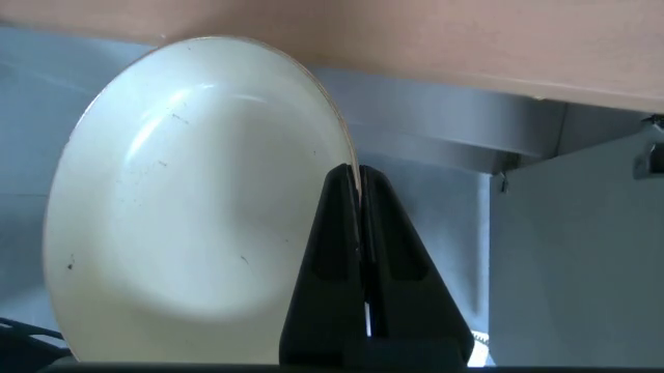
I need to know if pixel (585, 163) is closer than 20 centimeters to the camera. -> no
what depth is pixel (584, 130) at
No need to be exact. Tell me briefly. -> Approximately 40 centimeters.
Pixel (584, 130) to pixel (585, 163), how far? No need to be exact. Answer in a sentence. -> My estimate is 6 centimeters.
